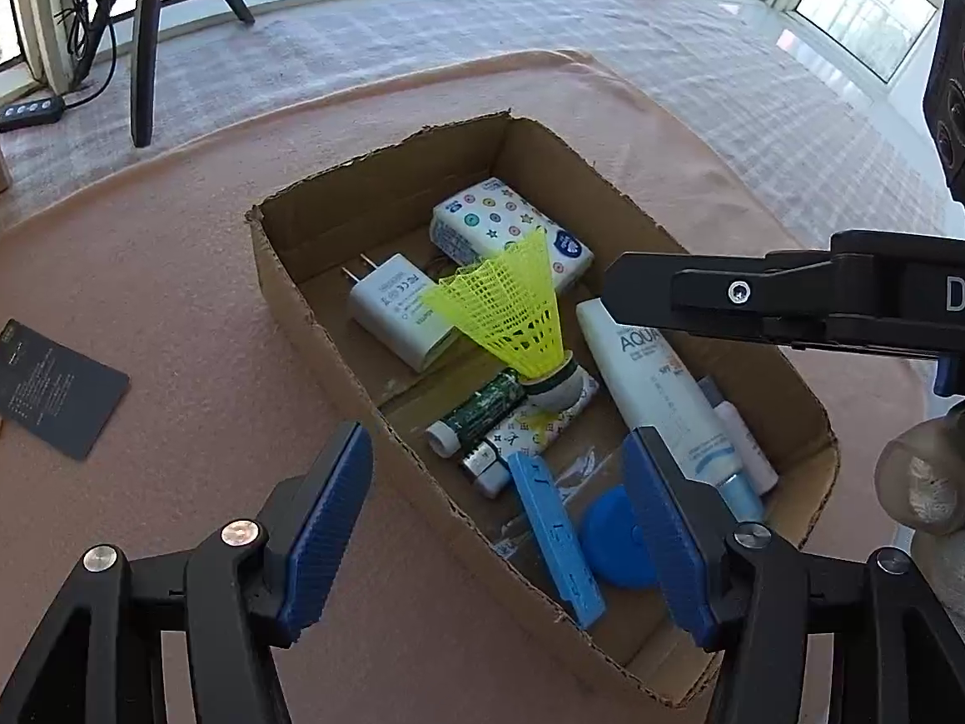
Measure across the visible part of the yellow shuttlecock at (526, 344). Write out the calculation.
True size: about 7.5 cm
Edges: (481, 262), (562, 410)
Size in the image = sqrt((562 - 481)^2 + (410 - 262)^2) = 169 px
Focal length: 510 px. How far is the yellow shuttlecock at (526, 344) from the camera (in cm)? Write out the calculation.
Depth = focal length * true size / size in the image = 510 * 7.5 / 169 = 22.6 cm
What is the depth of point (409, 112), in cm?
36.3
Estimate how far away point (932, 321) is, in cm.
6.5
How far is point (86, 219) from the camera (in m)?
0.237
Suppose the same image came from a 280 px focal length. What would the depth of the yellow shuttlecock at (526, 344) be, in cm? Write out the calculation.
Depth = focal length * true size / size in the image = 280 * 7.5 / 169 = 12.4 cm
